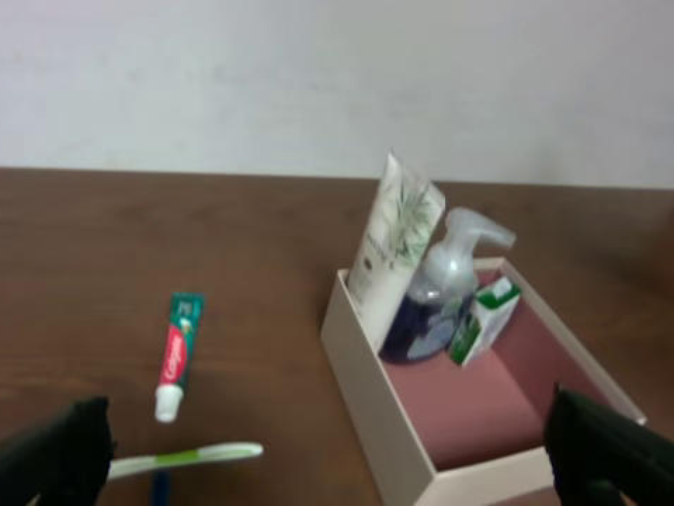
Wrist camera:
Q1. Suppose someone nudged the bottle at 443,288 farther from the gripper. In the camera's view, would it shift left or right?
A1. Right

Q2. To slide the toothpaste tube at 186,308 horizontally in the image until it touches the bottle at 443,288, which way does the toothpaste tube move, left or right?
A2. Right

Q3. Which half of the photo would a careless crop have to discard to lose the toothpaste tube, right or left?
A3. Left

